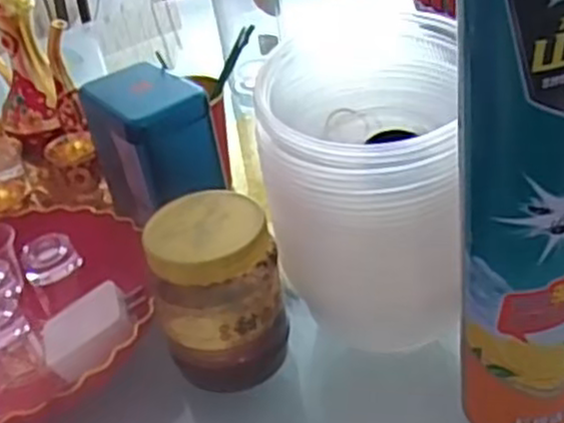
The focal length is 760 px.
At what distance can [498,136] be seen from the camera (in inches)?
12.17

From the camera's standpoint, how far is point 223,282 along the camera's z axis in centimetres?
41.4

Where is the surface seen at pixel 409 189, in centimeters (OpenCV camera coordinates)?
(6.6, -1.1, 38.8)

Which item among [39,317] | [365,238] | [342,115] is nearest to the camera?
[365,238]

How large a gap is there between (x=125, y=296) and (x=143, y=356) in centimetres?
4.0

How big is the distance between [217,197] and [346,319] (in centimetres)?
10.7

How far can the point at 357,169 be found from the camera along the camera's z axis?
1.288 feet

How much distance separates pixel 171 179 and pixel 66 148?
17.4 centimetres

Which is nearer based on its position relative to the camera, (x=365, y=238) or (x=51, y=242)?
(x=365, y=238)

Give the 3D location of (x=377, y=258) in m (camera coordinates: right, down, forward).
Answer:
(0.052, 0.026, 0.417)

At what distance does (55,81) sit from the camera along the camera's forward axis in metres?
0.66

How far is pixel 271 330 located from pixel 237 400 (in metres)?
0.09

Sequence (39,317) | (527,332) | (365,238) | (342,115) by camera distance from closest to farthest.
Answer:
(527,332) < (365,238) < (342,115) < (39,317)

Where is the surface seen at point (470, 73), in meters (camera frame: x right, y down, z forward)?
(0.076, -0.056, 0.303)

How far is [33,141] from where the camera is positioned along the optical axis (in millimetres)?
677

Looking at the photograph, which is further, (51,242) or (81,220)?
(81,220)

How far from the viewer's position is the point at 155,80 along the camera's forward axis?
53.0 cm

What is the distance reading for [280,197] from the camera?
0.41 meters

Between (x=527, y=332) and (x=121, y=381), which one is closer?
(x=527, y=332)

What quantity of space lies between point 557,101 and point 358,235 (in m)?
0.15

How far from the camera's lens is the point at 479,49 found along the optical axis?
0.29m

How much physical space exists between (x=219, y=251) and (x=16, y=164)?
28.8 cm

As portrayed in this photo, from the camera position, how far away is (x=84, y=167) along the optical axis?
64.7cm
